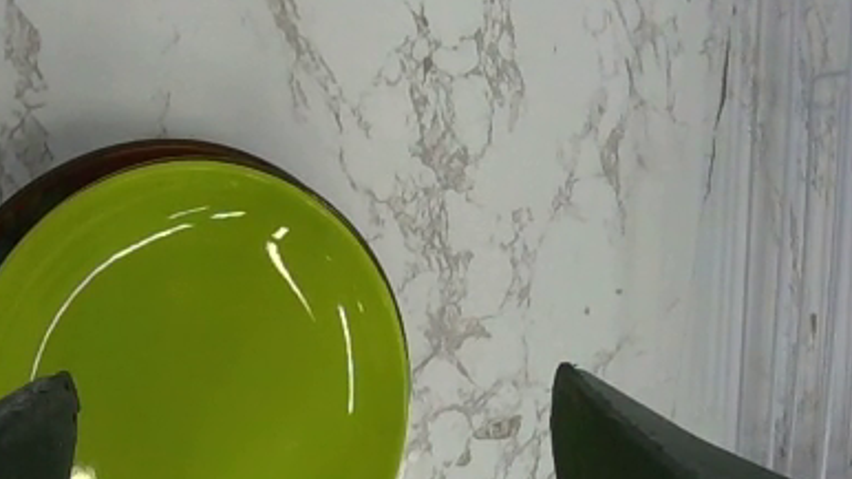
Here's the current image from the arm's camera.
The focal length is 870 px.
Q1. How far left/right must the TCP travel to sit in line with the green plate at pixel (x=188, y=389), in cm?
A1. 4.1 centimetres left

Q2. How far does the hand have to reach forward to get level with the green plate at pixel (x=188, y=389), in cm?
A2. ~7.3 centimetres

